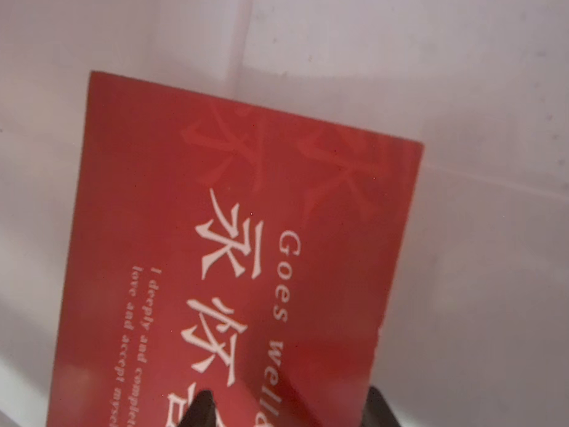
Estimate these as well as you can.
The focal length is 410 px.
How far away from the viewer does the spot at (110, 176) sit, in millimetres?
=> 102 mm
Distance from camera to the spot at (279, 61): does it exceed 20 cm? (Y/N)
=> N
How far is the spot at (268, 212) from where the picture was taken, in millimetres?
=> 90 mm
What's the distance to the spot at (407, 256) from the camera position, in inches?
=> 4.1 in
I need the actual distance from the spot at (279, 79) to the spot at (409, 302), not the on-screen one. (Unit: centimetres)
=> 6.3 cm
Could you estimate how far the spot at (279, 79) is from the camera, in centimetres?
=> 10.9 cm
